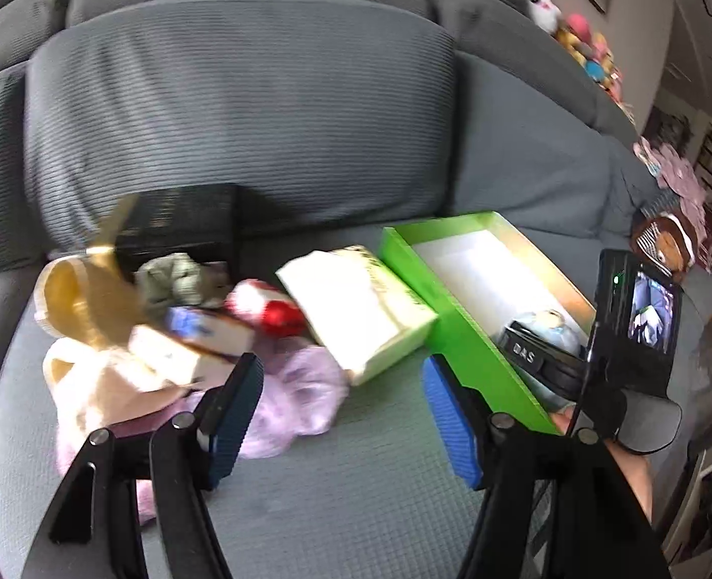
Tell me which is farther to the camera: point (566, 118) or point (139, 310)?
point (566, 118)

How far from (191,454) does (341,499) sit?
0.173 m

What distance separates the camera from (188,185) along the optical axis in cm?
31.2

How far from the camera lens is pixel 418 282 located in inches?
11.72

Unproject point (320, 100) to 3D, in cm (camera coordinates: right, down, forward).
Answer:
(-4.1, -22.7, 32.2)

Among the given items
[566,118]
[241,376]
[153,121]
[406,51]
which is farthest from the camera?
[566,118]

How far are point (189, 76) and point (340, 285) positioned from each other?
11.72 inches

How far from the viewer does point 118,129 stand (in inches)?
9.89

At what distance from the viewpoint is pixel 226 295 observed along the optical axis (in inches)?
10.48

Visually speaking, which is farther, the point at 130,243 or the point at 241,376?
the point at 130,243

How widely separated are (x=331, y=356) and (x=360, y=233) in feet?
0.814

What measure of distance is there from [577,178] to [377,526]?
2.646ft

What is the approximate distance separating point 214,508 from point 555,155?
2.636ft

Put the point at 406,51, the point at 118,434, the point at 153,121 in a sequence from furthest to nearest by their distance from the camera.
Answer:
the point at 406,51
the point at 153,121
the point at 118,434

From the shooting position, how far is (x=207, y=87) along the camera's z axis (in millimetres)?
268

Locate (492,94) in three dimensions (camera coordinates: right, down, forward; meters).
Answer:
(0.258, -0.361, 0.455)

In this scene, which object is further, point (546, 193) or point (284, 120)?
point (546, 193)

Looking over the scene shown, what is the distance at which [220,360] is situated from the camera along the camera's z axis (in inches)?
8.00

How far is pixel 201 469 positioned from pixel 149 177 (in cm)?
36.0

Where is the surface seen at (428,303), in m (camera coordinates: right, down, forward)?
(0.070, 0.013, 0.291)

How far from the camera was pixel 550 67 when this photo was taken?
54.0 centimetres

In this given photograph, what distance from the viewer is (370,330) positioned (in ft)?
0.814

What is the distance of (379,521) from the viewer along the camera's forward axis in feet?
0.600
